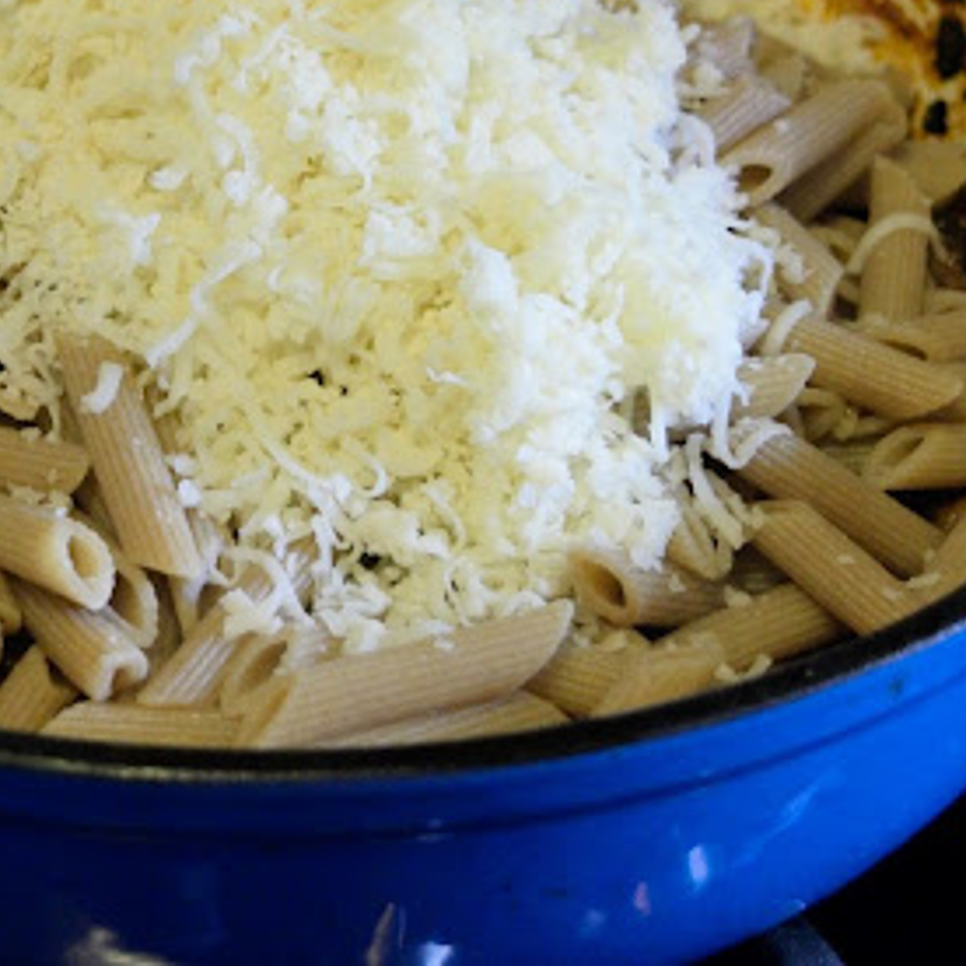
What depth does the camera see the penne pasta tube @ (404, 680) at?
46.3 cm.
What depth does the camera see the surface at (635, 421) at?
50.9 cm.
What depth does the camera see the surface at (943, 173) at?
59.4 cm.
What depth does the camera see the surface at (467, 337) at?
49.4 cm.
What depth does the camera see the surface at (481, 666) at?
46.9 cm.
